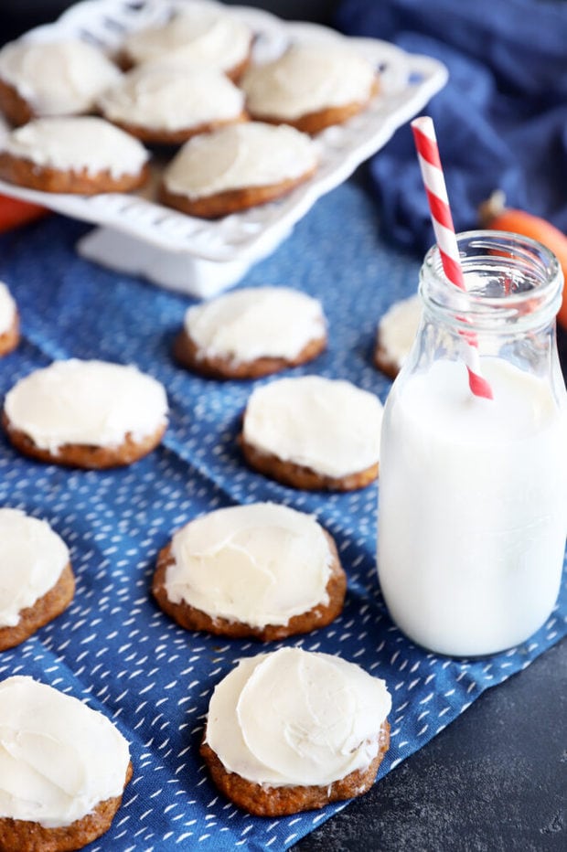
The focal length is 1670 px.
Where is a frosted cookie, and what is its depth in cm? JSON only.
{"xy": [251, 574], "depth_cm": 61.1}
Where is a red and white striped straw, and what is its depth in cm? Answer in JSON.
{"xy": [446, 236], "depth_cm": 53.0}
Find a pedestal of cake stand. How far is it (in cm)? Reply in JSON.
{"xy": [167, 263], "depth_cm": 82.1}
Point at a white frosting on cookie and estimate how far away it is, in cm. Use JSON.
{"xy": [297, 718], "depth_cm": 55.4}
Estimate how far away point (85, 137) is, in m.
0.77
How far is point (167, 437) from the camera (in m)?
0.72
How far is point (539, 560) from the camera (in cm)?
58.0
